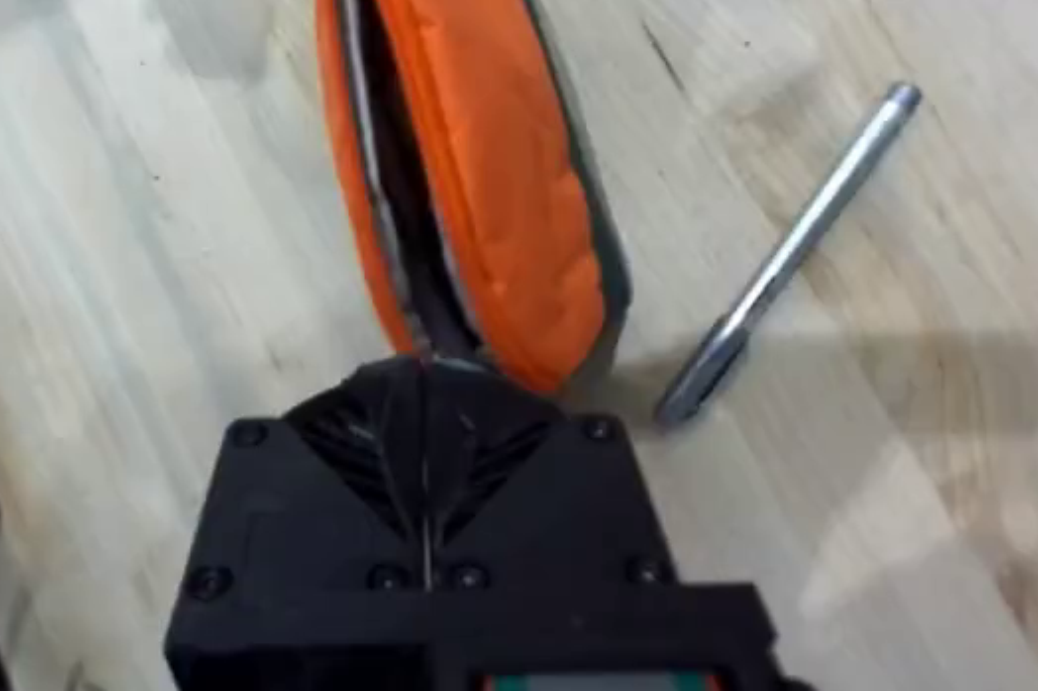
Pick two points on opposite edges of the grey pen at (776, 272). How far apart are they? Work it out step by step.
Actual span ≈ 14.3 cm
Opposite edges: (665, 426), (911, 85)
Span in pixels = sqrt((911 - 665)^2 + (426 - 85)^2) = 420 px
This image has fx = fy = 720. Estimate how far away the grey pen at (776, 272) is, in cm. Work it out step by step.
Depth = focal length * actual span / span in pixels = 720 * 14.3 / 420 = 24.5 cm
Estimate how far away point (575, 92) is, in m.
0.291
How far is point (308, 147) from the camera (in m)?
0.334
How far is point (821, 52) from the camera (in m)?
0.261
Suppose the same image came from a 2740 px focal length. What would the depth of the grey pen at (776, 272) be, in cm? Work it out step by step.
Depth = focal length * actual span / span in pixels = 2740 * 14.3 / 420 = 93.3 cm
